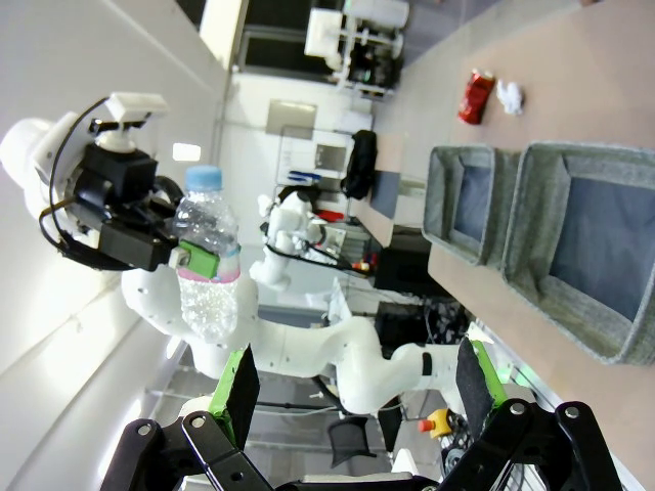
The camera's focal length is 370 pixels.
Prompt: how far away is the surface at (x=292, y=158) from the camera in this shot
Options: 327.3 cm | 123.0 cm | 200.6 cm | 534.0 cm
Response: 534.0 cm

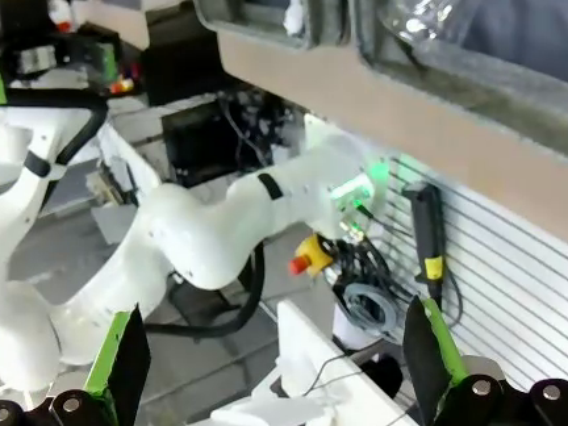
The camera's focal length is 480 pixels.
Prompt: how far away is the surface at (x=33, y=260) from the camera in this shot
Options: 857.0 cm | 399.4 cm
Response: 399.4 cm

